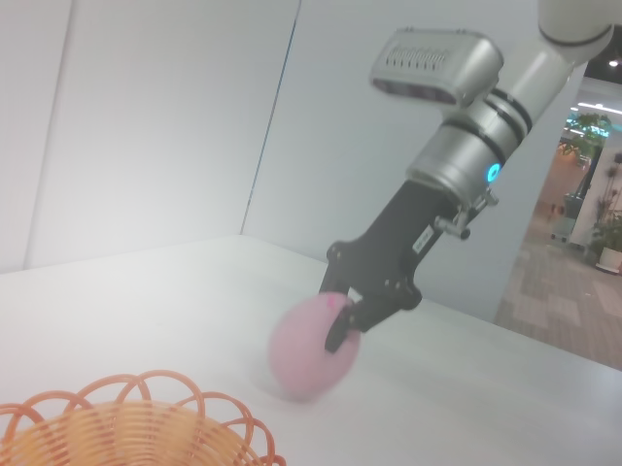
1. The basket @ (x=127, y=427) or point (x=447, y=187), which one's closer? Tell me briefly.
The basket @ (x=127, y=427), it seems.
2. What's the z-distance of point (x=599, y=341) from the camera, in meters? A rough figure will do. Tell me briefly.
Somewhere near 3.05 meters.
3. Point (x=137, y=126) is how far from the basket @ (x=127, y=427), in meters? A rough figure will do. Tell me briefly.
About 0.38 meters.
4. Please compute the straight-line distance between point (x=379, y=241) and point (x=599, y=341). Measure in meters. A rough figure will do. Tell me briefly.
Roughly 3.05 meters in a straight line.
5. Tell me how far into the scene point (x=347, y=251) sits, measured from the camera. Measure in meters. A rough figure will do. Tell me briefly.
Around 0.42 meters.
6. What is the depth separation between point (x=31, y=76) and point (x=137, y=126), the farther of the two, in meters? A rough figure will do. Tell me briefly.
Roughly 0.13 meters farther from the camera.
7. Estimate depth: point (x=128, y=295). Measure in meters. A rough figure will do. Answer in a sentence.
It's roughly 0.54 meters from the lens.
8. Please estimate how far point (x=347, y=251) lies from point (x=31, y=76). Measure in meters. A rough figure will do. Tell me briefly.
Best guess: 0.29 meters.
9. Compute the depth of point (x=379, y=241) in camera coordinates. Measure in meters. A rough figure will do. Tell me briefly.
About 0.41 meters from the camera.
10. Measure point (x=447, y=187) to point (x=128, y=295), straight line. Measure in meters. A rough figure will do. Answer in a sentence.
It comes to 0.31 meters.
